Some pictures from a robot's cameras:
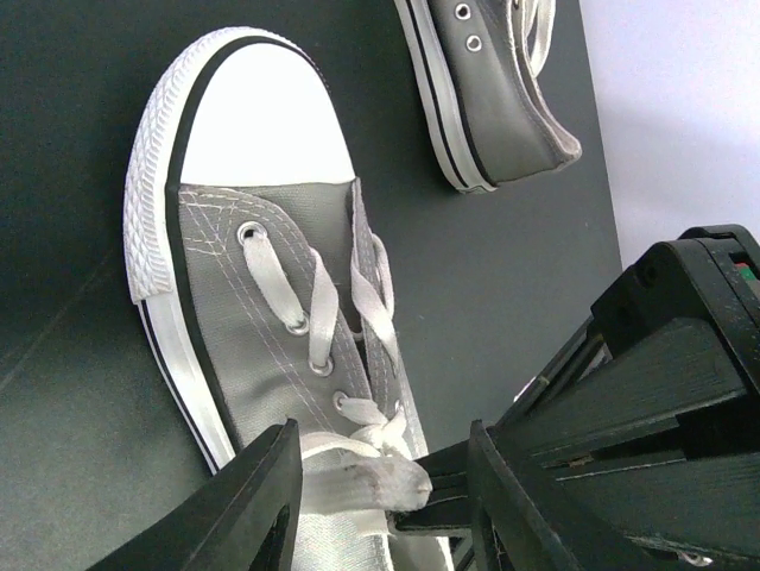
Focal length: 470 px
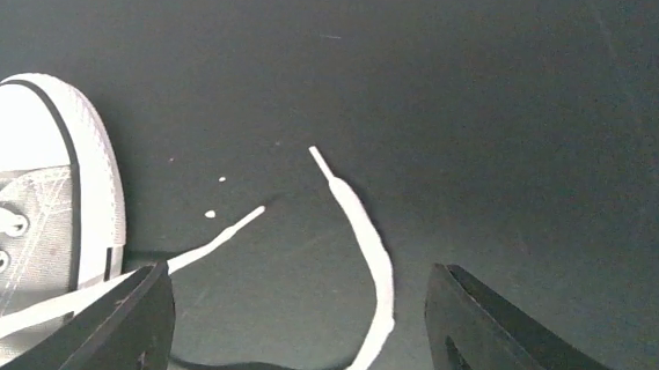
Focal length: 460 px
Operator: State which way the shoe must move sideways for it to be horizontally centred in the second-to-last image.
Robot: right
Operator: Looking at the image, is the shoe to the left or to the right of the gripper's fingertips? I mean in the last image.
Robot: left
